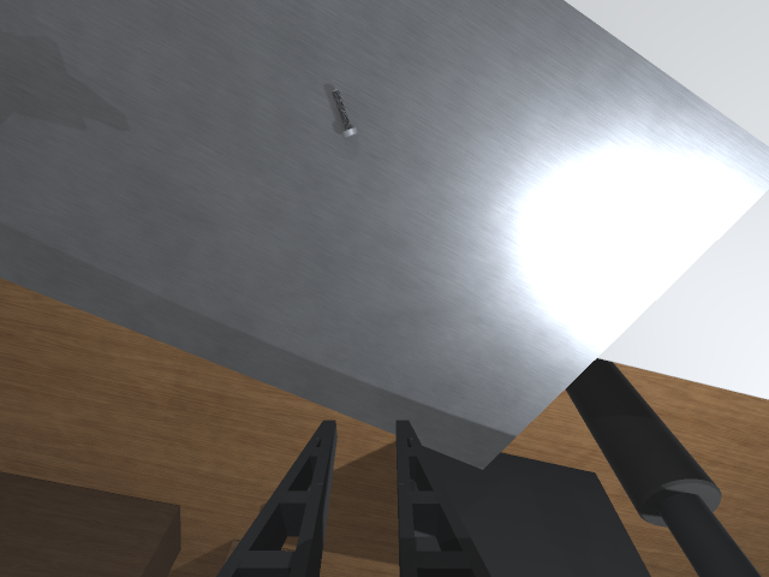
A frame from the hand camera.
Laterally, pixel (x=291, y=31) lies away from the gripper tips by 6 cm to the left.
The distance from the camera to pixel (x=680, y=124) comes out to 25 cm.
In the wrist view, the vertical jog that puts the tool tip in line with the bolt located at (x=343, y=116) is 10 cm up.
Seen from the wrist camera, pixel (x=680, y=124) sits off the gripper axis vertically, at 9 cm up.
